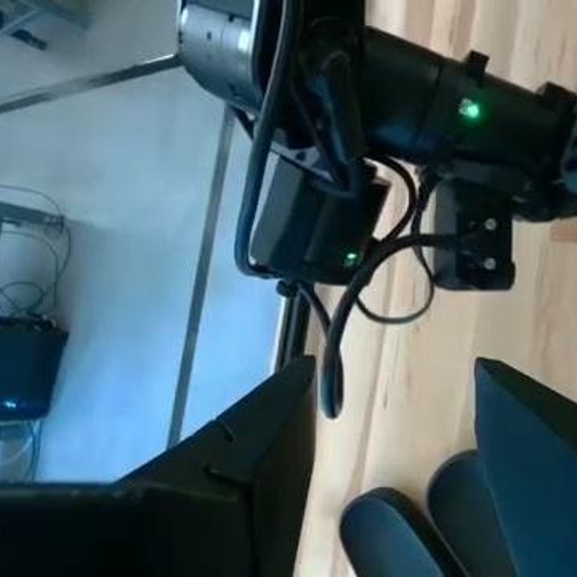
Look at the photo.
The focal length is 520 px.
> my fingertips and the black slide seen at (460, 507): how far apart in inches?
12.8 inches.
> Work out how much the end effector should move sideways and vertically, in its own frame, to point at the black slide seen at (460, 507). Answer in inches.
Right: 2.7 inches, down: 9.1 inches.
